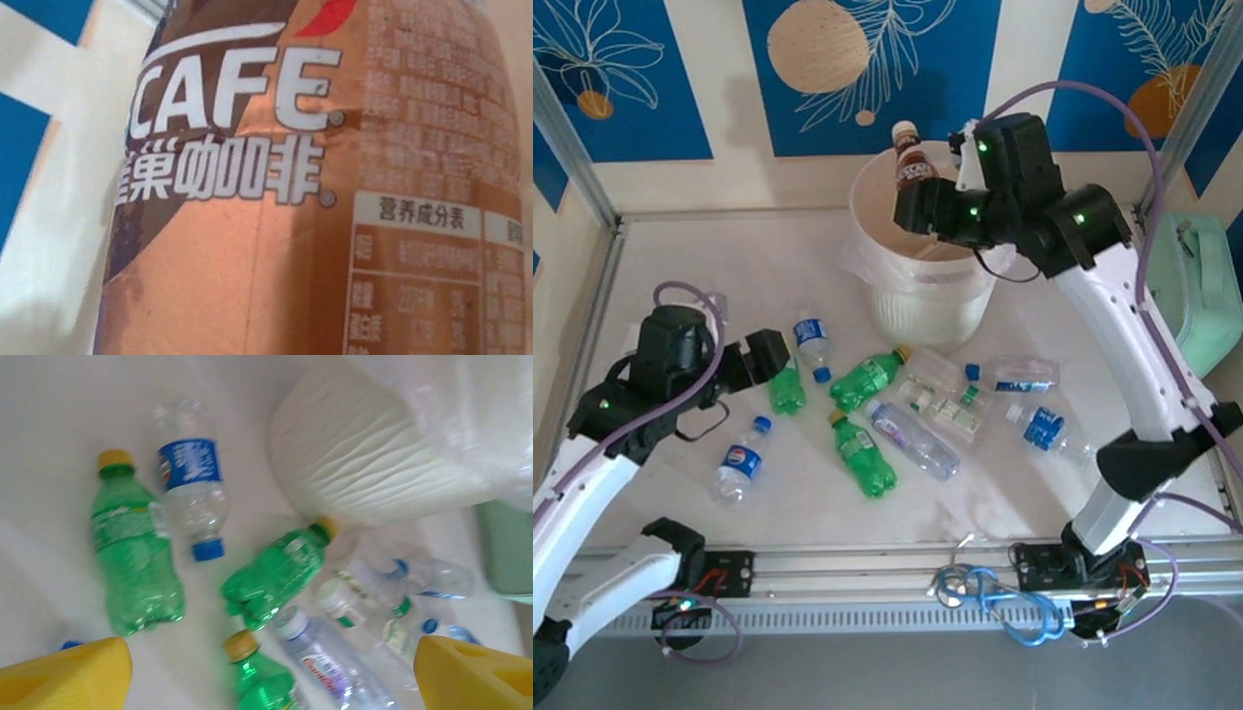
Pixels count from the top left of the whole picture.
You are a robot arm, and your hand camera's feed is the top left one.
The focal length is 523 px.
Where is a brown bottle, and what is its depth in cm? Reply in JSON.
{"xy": [302, 223], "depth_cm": 5.9}
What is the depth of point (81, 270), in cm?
79.7
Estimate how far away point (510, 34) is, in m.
0.309
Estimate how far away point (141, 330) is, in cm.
6.3
